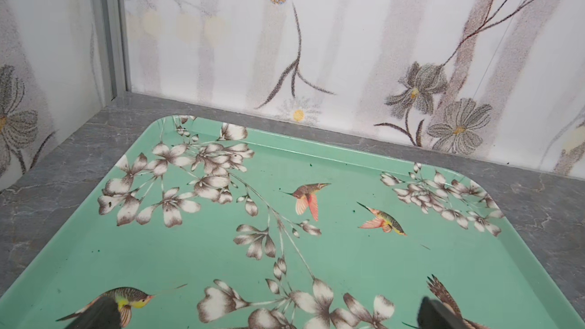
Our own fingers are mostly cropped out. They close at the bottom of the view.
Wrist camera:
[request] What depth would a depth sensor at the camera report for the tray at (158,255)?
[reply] 252 mm.
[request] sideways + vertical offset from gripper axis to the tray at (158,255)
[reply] Left 93 mm, then down 106 mm.
